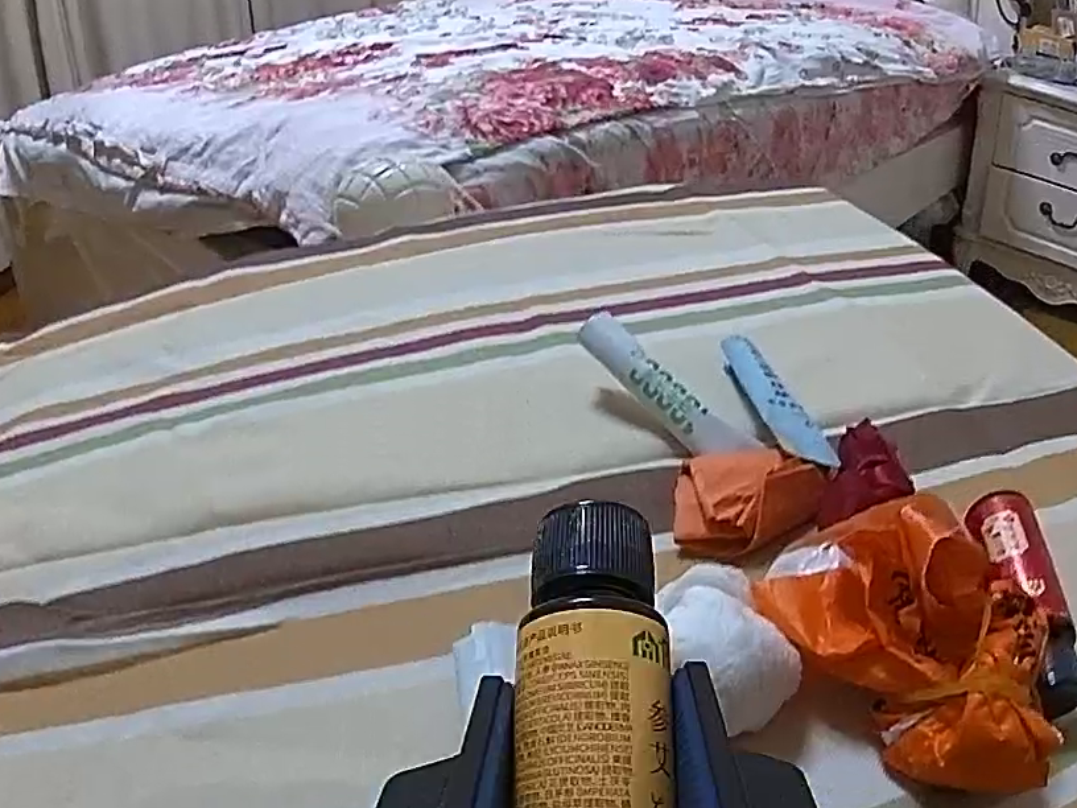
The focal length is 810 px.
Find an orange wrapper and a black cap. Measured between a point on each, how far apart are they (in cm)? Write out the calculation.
Orange wrapper: pixel (891, 604), depth ~ 19.0 cm
Black cap: pixel (590, 544), depth ~ 12.3 cm
Offset across the image ~ 7.7 cm
Depth offset = 19.0 - 12.3 = 6.7 cm
Distance = sqrt(offset across the image**2 + depth offset**2) = sqrt(7.7**2 + 6.7**2) = 10.2 cm
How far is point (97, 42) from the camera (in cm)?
202.2
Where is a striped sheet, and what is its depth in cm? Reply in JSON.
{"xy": [120, 598], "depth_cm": 23.5}
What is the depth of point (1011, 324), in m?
0.354
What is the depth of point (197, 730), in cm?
19.7
